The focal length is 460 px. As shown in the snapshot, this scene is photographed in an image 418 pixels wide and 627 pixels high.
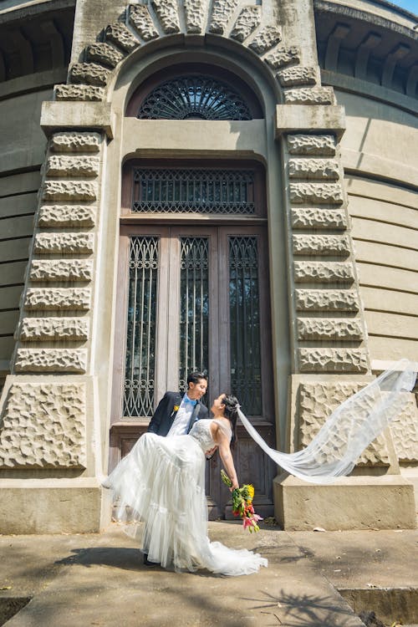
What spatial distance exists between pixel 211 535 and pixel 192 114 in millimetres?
6934

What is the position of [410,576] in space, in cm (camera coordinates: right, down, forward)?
(174, 227, 395)

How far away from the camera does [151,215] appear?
25.4 feet

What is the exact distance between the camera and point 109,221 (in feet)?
23.6

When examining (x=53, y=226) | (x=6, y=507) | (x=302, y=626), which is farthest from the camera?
(x=53, y=226)

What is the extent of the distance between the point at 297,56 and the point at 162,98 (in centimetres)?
248

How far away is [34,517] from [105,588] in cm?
236

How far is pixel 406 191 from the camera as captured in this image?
947cm

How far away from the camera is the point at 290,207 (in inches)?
285

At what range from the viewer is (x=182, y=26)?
8.08m

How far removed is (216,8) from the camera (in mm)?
8109

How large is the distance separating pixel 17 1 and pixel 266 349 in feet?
30.6

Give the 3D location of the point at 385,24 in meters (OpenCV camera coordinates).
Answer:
(3.68, -6.02, 9.55)

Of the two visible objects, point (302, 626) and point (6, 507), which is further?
point (6, 507)

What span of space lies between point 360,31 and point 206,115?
4.20m

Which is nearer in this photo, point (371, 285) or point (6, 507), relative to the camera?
point (6, 507)

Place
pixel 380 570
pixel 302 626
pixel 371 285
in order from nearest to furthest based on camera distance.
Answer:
1. pixel 302 626
2. pixel 380 570
3. pixel 371 285

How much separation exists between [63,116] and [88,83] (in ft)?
2.75

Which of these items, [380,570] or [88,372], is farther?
[88,372]

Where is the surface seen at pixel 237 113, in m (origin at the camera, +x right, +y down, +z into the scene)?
(0.53, -3.66, 8.38)

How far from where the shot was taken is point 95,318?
662 centimetres

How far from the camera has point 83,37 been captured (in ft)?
26.2

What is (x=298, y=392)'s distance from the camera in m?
6.36
